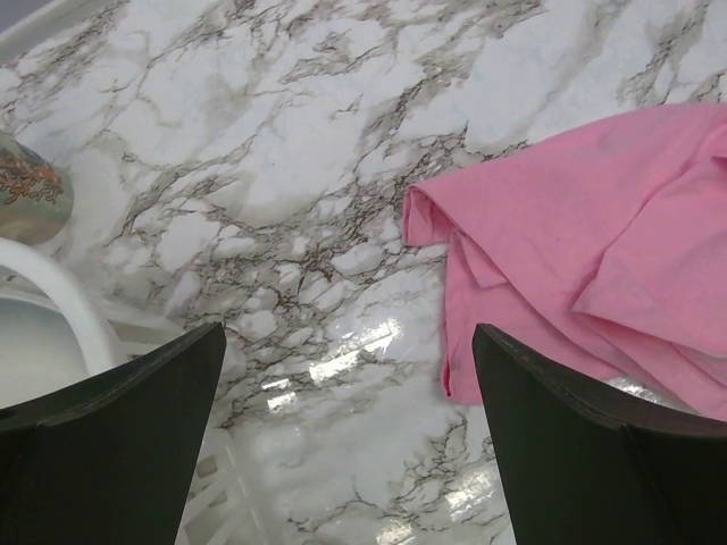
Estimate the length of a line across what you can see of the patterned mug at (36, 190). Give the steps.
Physical size ≈ 7.5 cm
Edge pixels: (36, 154), (36, 243)
Size in pixels = 243 - 154 = 89 px
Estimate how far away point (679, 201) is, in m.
0.310
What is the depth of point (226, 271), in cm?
36.0
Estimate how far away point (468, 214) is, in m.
0.319
